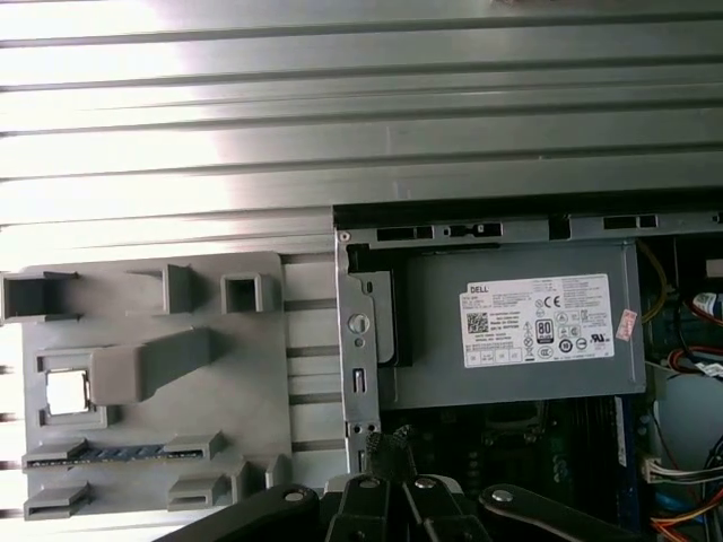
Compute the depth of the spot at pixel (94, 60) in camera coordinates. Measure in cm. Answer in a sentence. Measured from the camera, the spot at pixel (94, 60) is 39 cm away.
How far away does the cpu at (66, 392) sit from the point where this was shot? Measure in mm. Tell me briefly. The cpu at (66, 392) is at a depth of 357 mm.
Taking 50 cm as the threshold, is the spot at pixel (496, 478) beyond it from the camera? no
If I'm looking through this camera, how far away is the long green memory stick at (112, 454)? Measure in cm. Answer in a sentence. The long green memory stick at (112, 454) is at a depth of 36 cm.
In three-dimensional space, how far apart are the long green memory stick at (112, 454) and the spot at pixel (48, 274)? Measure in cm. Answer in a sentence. The Euclidean distance from the long green memory stick at (112, 454) to the spot at pixel (48, 274) measures 15 cm.
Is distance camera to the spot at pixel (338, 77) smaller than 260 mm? no
